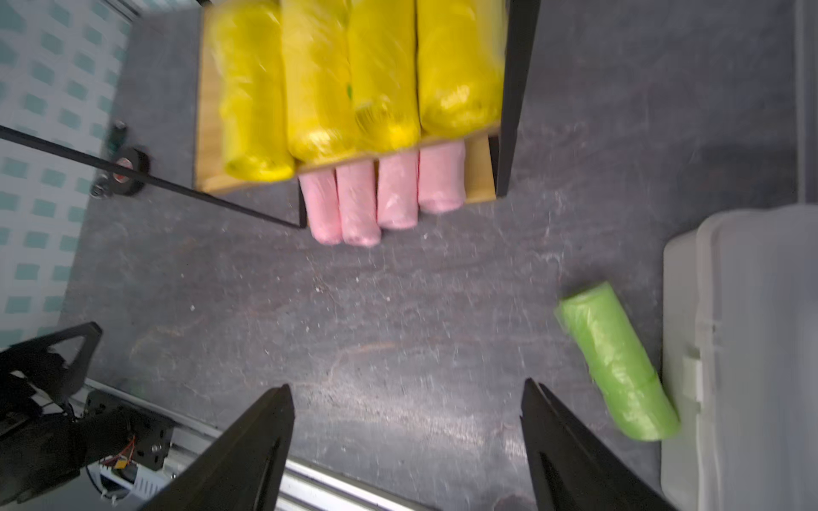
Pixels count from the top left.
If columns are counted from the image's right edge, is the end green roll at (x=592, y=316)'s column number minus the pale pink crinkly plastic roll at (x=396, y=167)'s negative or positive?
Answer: negative
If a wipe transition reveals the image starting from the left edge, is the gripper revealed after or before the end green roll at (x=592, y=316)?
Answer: before
